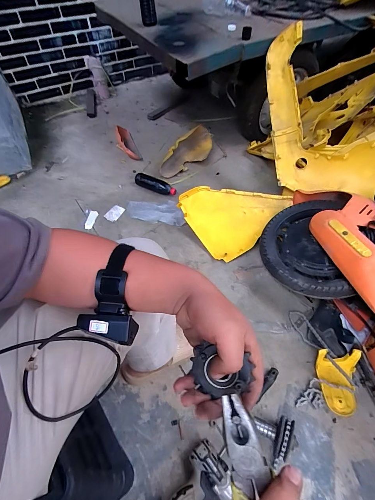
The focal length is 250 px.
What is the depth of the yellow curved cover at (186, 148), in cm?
131.8
